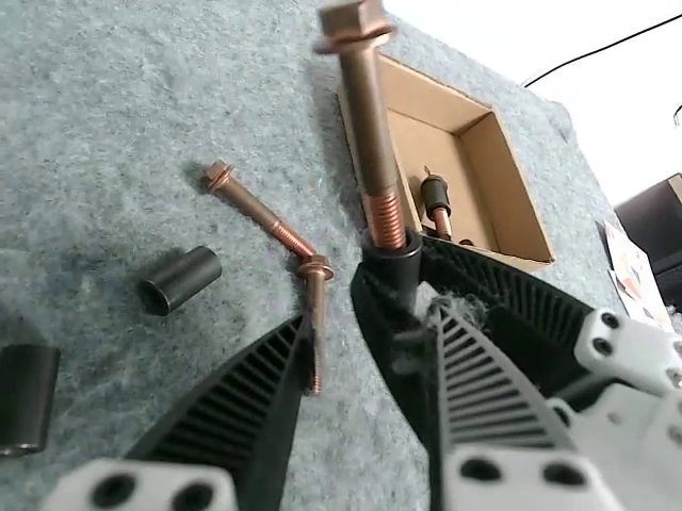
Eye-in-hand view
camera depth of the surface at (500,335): 13.5 cm
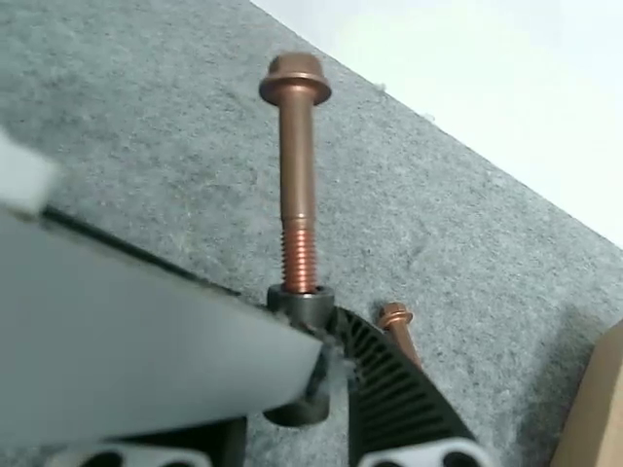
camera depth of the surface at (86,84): 31.0 cm
